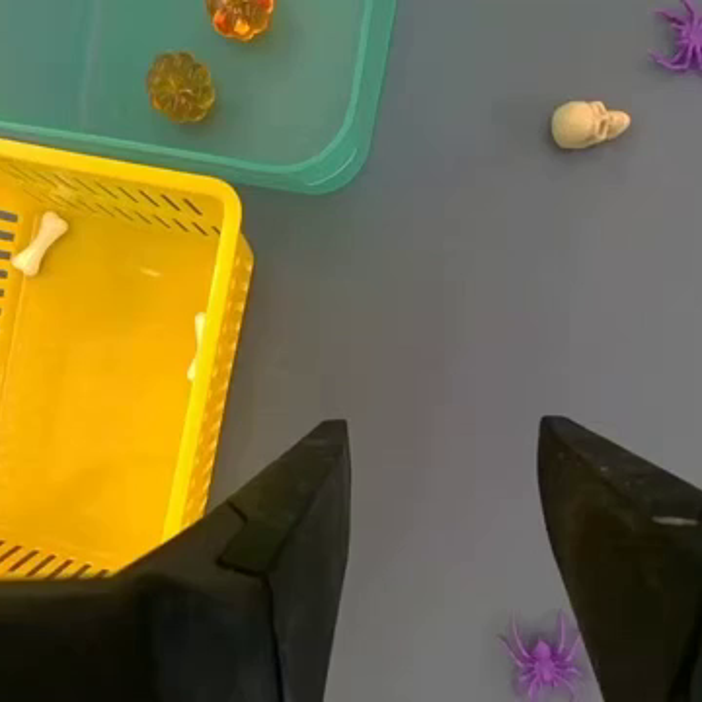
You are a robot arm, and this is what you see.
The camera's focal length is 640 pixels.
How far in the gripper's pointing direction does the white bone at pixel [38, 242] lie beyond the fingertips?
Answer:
The white bone at pixel [38, 242] is 13.5 centimeters ahead.
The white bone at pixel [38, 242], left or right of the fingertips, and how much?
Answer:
13.6 centimeters to the left, more or less.
